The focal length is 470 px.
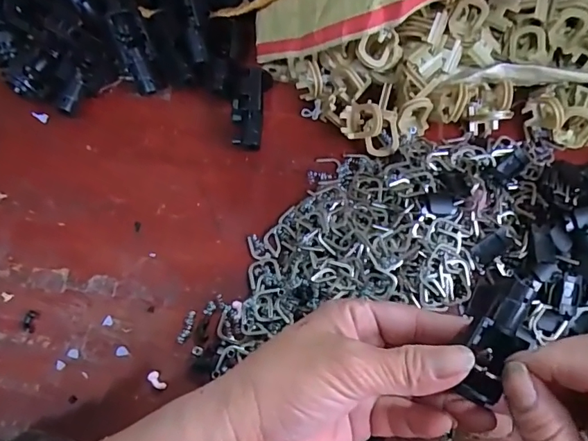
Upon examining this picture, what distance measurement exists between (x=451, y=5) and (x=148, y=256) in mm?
249

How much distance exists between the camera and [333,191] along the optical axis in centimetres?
29.7

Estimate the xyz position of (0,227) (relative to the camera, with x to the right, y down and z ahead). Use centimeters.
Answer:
(-17.5, 0.4, 28.9)

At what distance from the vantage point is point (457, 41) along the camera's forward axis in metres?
0.31

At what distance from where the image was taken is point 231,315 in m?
0.27

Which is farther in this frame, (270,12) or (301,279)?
(270,12)

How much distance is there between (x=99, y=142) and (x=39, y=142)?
0.127ft

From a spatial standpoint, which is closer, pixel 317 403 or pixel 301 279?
pixel 317 403

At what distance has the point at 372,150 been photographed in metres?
0.31

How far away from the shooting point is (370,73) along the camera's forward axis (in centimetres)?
31.5

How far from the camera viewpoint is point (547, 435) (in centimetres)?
17.2

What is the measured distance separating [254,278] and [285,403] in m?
0.10

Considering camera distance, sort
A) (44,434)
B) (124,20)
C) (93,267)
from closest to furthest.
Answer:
(44,434)
(93,267)
(124,20)

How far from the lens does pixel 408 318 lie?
0.22 m

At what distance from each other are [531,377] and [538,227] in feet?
0.41

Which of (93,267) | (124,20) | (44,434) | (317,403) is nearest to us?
(317,403)

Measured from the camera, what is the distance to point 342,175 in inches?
11.94

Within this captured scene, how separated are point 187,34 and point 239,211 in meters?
0.12

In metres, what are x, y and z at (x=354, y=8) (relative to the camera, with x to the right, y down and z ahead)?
(0.033, -0.114, 0.253)

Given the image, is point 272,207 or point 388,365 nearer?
point 388,365

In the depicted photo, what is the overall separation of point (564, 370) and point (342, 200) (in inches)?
6.03

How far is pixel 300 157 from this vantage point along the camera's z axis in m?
0.31

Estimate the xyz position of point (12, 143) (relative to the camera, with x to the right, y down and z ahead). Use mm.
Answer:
(-184, -50, 317)
